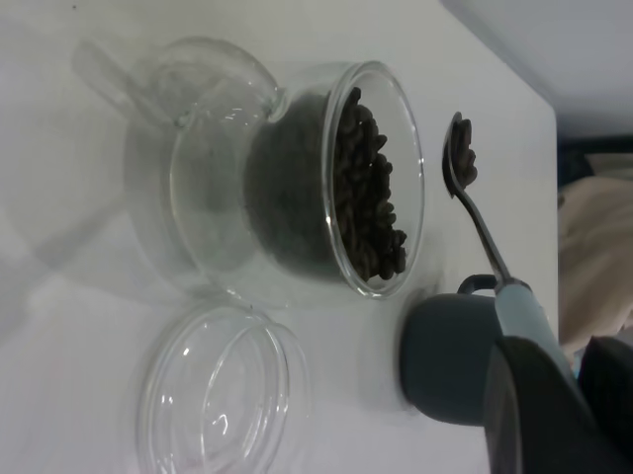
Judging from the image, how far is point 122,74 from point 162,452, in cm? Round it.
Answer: 15 cm
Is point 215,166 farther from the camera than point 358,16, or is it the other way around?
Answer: point 358,16
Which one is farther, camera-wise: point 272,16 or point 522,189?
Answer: point 522,189
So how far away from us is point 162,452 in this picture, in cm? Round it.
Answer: 24 cm
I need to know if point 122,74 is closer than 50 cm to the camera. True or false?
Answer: true
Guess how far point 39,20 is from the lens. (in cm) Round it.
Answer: 20 cm
